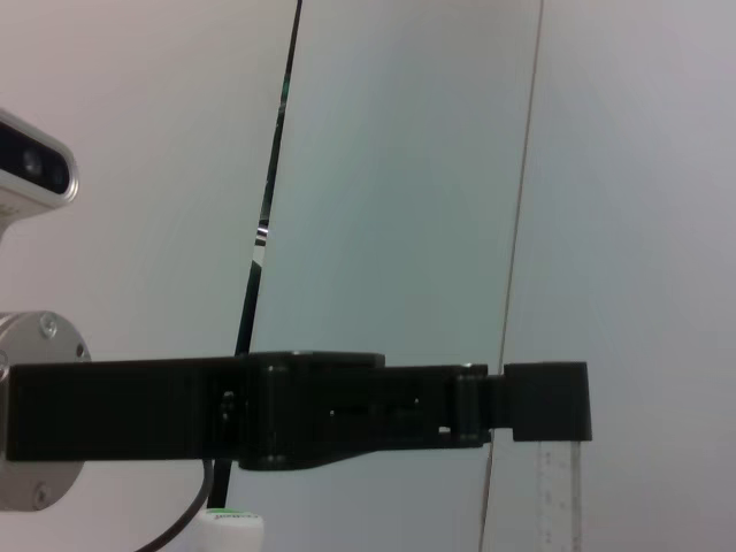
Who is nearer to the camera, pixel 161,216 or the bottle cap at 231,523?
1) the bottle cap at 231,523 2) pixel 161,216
1
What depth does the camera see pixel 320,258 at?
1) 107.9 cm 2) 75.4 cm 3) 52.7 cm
2
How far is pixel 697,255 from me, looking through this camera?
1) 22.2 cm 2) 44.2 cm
2
